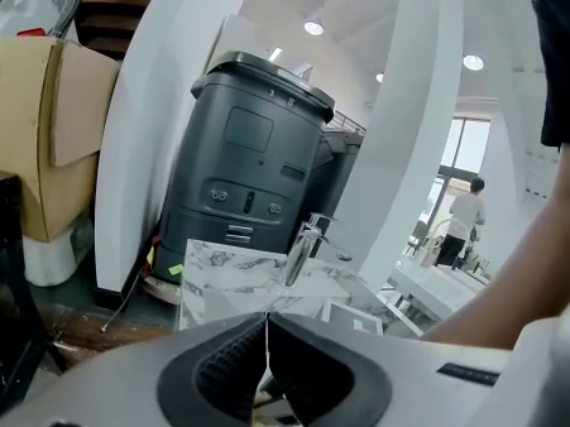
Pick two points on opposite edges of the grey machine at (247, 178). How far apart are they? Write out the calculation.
Actual span ≈ 54.3 cm
Opposite edges: (175, 161), (307, 193)
Span in pixels = sqrt((307 - 175)^2 + (193 - 161)^2) = 136 px
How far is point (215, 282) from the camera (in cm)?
34.5
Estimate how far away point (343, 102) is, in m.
4.63
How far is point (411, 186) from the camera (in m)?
0.53
